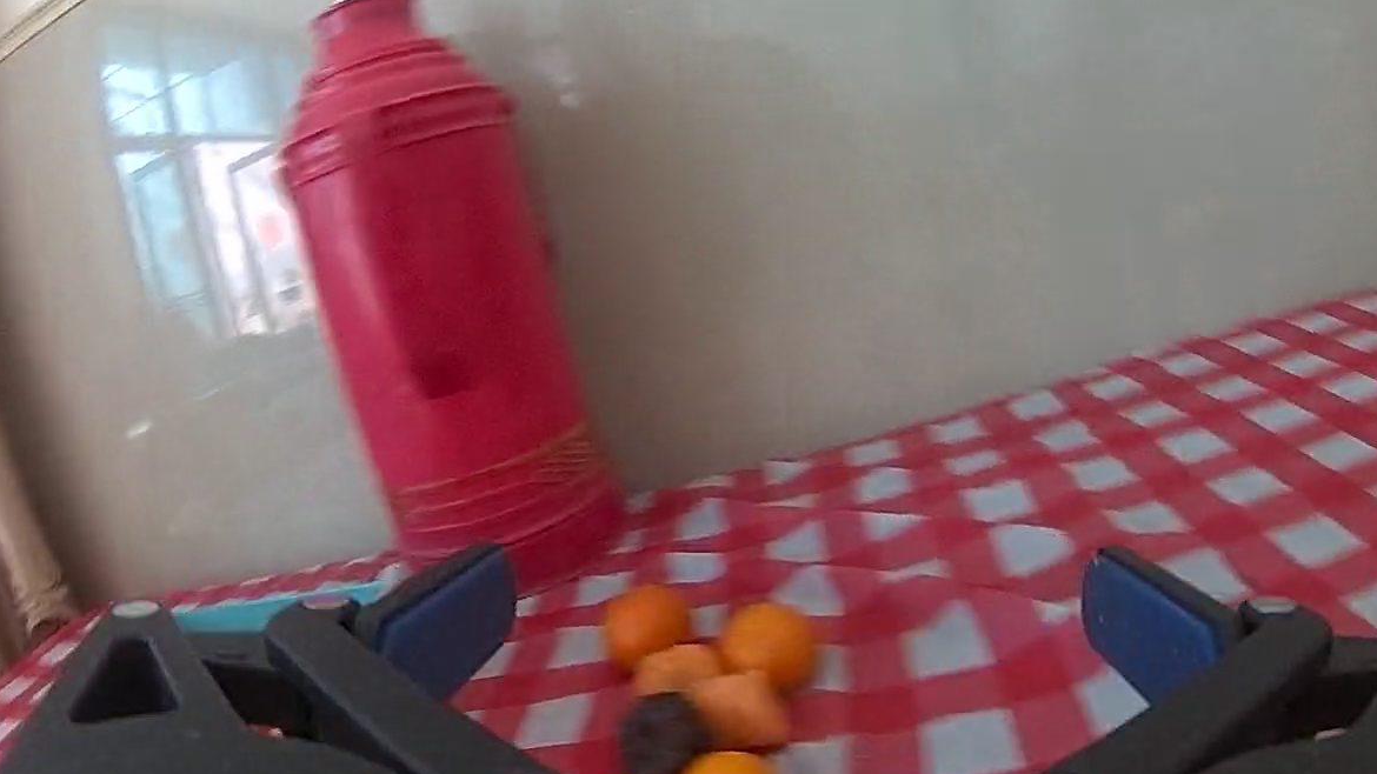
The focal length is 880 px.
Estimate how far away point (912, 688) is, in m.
0.305
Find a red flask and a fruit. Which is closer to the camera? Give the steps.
Red flask: pixel (401, 174), depth ≈ 41.9 cm
Fruit: pixel (767, 636), depth ≈ 31.7 cm
Comparison: 31.7 < 41.9
Closer: fruit
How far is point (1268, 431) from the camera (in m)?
0.421
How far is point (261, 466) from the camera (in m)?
0.612
